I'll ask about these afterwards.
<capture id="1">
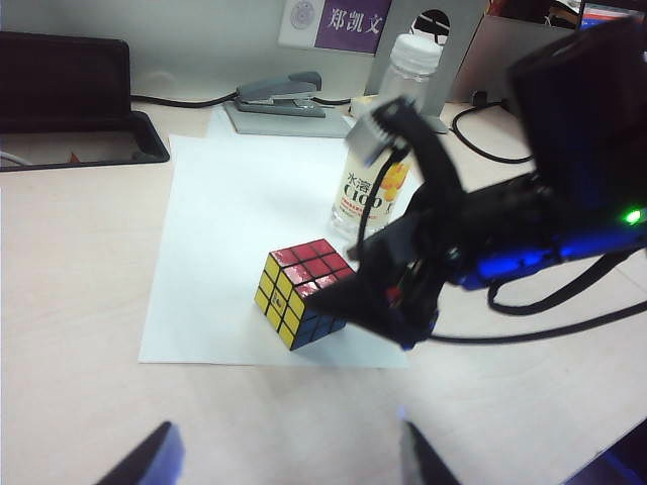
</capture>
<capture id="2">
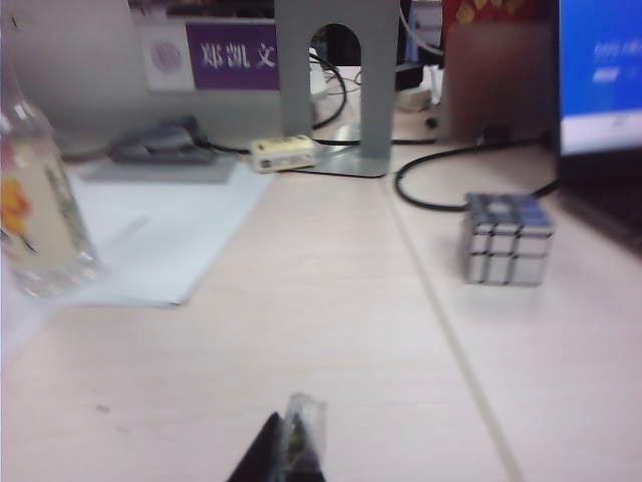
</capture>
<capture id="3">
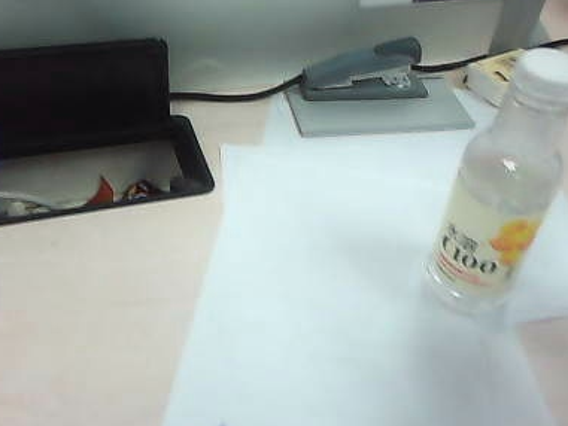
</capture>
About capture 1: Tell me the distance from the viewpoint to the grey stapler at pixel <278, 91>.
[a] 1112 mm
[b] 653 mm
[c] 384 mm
[b]

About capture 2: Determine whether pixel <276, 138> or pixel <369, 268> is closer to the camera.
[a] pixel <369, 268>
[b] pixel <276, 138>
[a]

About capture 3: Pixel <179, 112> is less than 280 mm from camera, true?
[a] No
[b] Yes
[a]

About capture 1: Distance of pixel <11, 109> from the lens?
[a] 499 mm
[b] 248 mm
[a]

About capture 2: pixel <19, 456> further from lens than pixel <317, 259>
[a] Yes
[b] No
[b]

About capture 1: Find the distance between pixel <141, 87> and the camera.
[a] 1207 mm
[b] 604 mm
[b]

